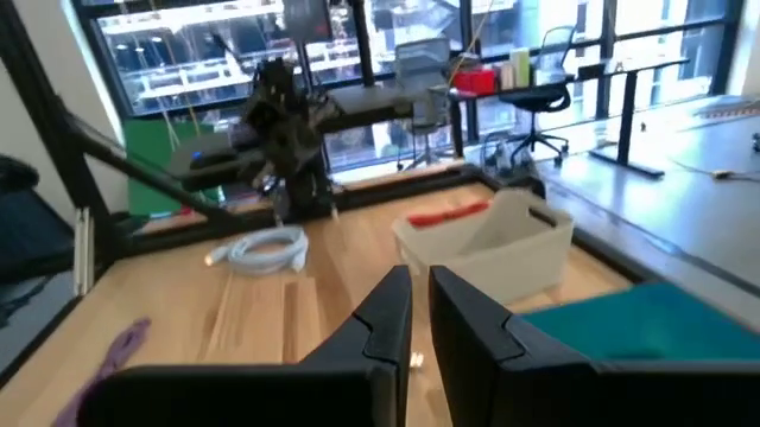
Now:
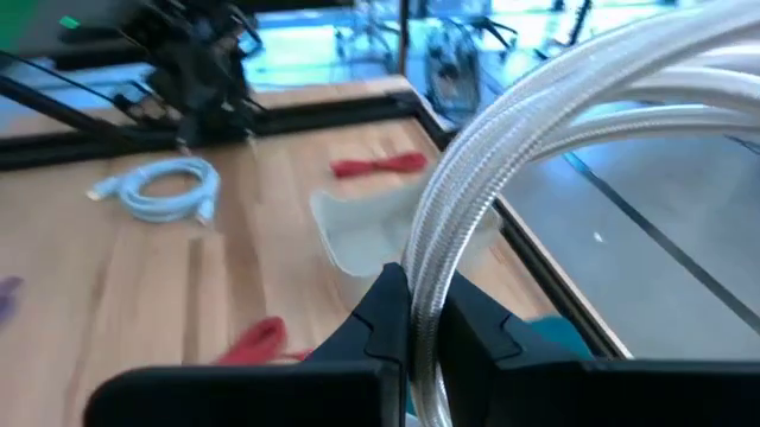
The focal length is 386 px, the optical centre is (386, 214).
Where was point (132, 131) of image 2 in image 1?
[239, 215]
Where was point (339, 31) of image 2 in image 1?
[401, 163]
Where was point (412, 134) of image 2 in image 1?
[477, 192]
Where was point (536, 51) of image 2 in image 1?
[589, 152]
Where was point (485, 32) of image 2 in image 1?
[536, 144]
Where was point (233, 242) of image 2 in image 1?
[323, 282]
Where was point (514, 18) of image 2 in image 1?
[562, 130]
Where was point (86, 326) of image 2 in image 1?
[199, 349]
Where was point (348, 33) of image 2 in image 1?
[409, 163]
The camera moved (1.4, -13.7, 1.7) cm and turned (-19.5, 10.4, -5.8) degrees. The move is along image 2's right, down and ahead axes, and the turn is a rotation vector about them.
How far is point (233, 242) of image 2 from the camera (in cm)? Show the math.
Match in image 1: (323, 282)
Lens distortion: small
With the camera's turn undone = (323, 282) rotated by (19.5, -10.4, 5.8) degrees = (247, 138)
Parallax in y = 138 − 242 = -104 px
Pixels from centre = 138 − 214 = -76 px
Depth = (focal length × move down − pixels from centre × move ahead) ÷ parallax = (386 × (-13.7) − (-76) × 1.7) ÷ (-104) = (-5288.2 − (-129.2)) ÷ (-104) = -5159 ÷ (-104) = 49.6 cm
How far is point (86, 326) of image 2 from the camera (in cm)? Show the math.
Match in image 1: (199, 349)
Lens distortion: small
With the camera's turn undone = (199, 349) rotated by (19.5, -10.4, 5.8) degrees = (109, 195)
Parallax in y = 195 − 326 = -131 px
Pixels from centre = 195 − 214 = -19 px
Depth = (focal length × move down − pixels from centre × move ahead) ÷ parallax = (386 × (-13.7) − (-19) × 1.7) ÷ (-131) = (-5288.2 − (-32.3)) ÷ (-131) = -5255.9 ÷ (-131) = 40.1 cm
